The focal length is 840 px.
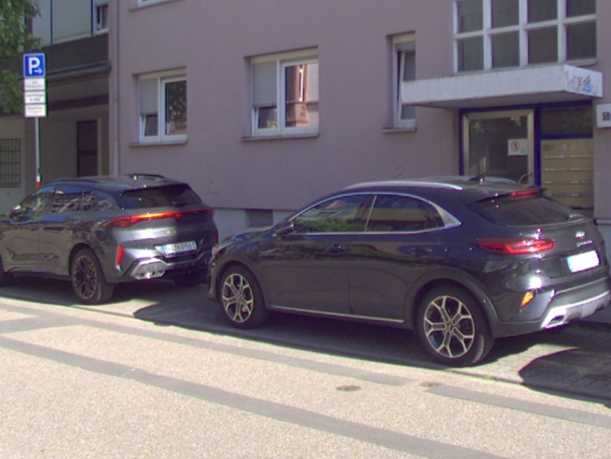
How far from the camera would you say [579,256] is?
7.01m

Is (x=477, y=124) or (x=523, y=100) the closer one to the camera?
(x=523, y=100)

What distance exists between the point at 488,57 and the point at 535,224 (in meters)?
6.33

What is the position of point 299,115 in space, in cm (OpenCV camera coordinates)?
(-13, -225, 1692)

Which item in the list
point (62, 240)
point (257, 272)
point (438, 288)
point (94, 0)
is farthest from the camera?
point (94, 0)

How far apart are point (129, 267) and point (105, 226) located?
23.3 inches

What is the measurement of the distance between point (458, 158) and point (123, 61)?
824cm

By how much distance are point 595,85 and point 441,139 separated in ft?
7.99

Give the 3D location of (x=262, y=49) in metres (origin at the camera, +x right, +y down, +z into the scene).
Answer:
(-0.74, -3.05, 14.49)

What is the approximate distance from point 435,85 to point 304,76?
6.35 metres

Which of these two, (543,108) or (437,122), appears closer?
(543,108)

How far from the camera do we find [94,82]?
18421mm

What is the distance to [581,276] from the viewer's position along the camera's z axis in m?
7.09

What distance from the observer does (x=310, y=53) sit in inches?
551

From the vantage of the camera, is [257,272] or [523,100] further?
[523,100]

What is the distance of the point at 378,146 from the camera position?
12.9m

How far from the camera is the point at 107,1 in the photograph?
17447mm

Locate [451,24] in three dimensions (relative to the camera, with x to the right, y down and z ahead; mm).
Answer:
(2095, -2864, 11961)

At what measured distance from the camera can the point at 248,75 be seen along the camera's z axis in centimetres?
1494

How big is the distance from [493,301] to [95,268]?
5592 millimetres

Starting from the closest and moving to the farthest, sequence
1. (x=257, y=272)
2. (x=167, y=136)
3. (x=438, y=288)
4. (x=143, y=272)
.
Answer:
1. (x=438, y=288)
2. (x=257, y=272)
3. (x=143, y=272)
4. (x=167, y=136)

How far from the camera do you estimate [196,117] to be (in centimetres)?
1579

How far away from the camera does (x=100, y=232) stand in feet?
34.7
